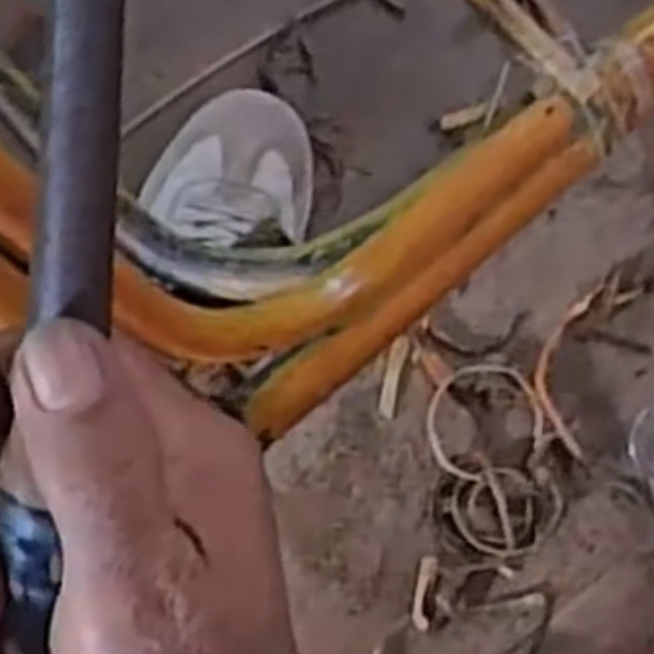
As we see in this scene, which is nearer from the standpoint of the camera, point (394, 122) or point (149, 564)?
point (149, 564)

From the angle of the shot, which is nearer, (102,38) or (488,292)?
(102,38)

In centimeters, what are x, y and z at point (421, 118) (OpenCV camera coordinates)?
(6.1, -13.2, 78.0)

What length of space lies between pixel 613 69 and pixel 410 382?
309 millimetres

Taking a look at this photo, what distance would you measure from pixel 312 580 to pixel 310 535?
0.102 ft

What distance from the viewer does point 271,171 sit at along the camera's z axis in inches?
29.30

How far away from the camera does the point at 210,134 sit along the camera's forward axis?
0.752m

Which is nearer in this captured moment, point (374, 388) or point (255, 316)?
point (255, 316)

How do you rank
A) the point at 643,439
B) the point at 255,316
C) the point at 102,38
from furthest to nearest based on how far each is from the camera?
the point at 643,439, the point at 255,316, the point at 102,38

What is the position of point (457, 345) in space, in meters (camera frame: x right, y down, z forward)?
(0.085, 0.012, 0.789)

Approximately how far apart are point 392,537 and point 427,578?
0.114 feet

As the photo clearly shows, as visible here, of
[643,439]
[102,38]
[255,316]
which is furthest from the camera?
[643,439]

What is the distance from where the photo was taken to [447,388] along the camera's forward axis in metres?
0.770

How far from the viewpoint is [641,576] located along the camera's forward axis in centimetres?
76.6

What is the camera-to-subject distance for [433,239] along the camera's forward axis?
20.21 inches

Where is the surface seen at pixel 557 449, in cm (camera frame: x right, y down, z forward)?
(14.8, 7.9, 76.6)

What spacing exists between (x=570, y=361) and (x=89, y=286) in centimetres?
57.0

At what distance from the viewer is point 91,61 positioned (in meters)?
0.233

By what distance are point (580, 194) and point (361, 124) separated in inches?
5.77

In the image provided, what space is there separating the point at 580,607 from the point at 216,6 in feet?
1.475

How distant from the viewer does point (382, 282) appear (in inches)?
20.07

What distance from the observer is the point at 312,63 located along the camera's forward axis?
2.588ft

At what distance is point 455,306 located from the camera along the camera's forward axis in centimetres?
79.6
